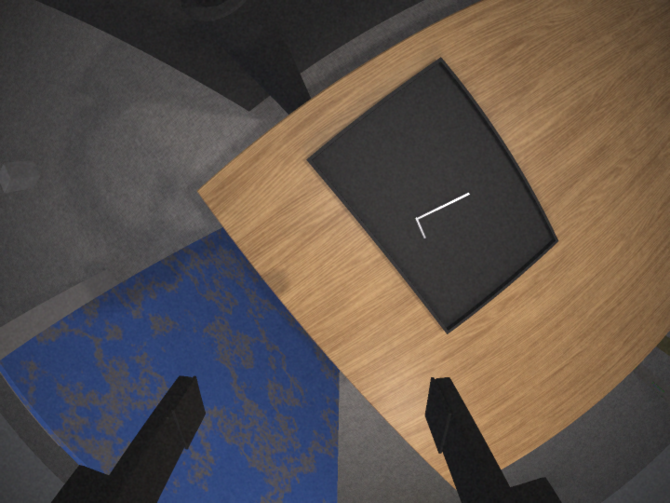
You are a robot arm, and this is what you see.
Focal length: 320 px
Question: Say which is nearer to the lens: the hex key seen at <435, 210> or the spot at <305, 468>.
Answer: hex key seen at <435, 210>

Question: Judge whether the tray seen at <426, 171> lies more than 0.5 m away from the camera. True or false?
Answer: false

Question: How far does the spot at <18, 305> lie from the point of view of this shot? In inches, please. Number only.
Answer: 57.0

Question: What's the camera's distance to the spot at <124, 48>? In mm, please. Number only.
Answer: 1079

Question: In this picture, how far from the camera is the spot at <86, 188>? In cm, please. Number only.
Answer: 125.0

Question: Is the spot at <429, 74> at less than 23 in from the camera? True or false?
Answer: true

